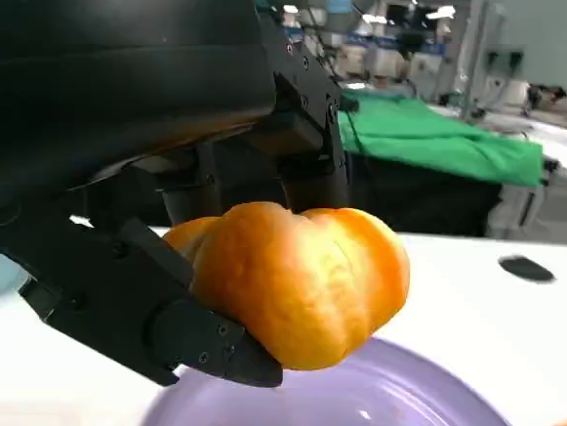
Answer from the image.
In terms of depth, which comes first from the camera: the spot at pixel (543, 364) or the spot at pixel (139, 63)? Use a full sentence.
Of the two, the spot at pixel (543, 364) and the spot at pixel (139, 63), the one nearest the camera is the spot at pixel (139, 63).
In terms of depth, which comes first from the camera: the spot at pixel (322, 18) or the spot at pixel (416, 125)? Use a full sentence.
Of the two, the spot at pixel (322, 18) and the spot at pixel (416, 125), the one nearest the camera is the spot at pixel (416, 125).
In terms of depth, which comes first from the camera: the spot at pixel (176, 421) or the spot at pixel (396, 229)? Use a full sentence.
Of the two, the spot at pixel (176, 421) and the spot at pixel (396, 229), the one nearest the camera is the spot at pixel (176, 421).
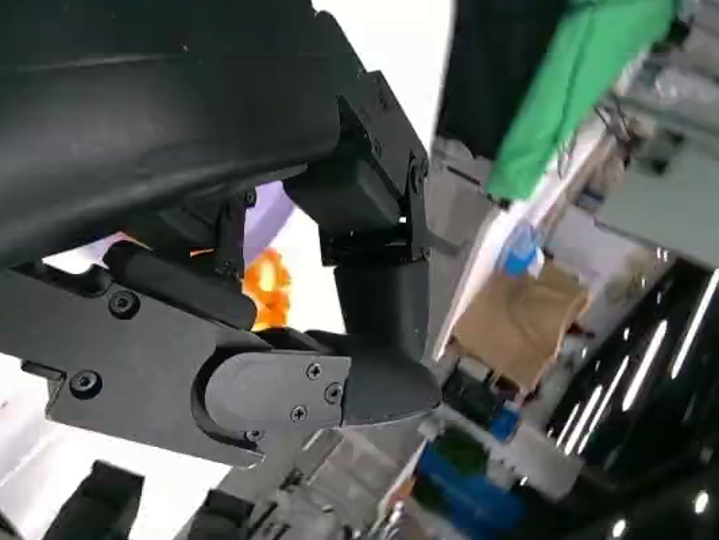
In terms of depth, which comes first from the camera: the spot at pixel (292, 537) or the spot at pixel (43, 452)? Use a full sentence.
Of the two, the spot at pixel (292, 537) and the spot at pixel (43, 452), the one nearest the camera is the spot at pixel (43, 452).
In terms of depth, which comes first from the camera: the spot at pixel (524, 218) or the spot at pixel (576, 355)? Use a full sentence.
Of the two, the spot at pixel (524, 218) and the spot at pixel (576, 355), the one nearest the camera is the spot at pixel (524, 218).
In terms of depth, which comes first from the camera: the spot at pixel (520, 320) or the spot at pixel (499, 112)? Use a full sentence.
Of the two, the spot at pixel (520, 320) and the spot at pixel (499, 112), the one nearest the camera is the spot at pixel (499, 112).
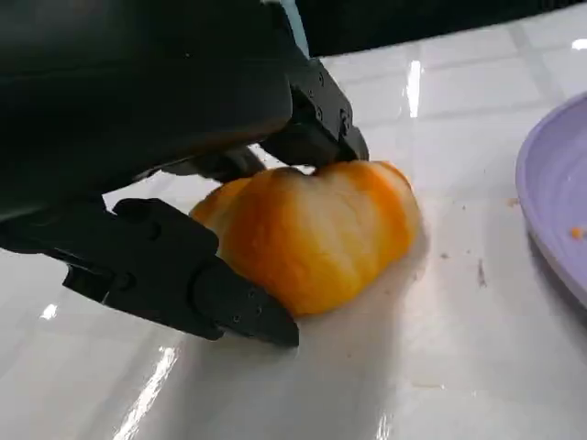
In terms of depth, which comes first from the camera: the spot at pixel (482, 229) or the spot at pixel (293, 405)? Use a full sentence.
Of the two, the spot at pixel (482, 229) and the spot at pixel (293, 405), the one nearest the camera is the spot at pixel (293, 405).
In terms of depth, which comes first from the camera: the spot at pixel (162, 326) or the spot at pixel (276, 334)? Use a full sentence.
Of the two, the spot at pixel (162, 326) and the spot at pixel (276, 334), the one nearest the camera is the spot at pixel (276, 334).
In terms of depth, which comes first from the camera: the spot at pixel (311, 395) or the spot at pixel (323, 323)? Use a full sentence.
Of the two, the spot at pixel (311, 395) and the spot at pixel (323, 323), the one nearest the camera is the spot at pixel (311, 395).
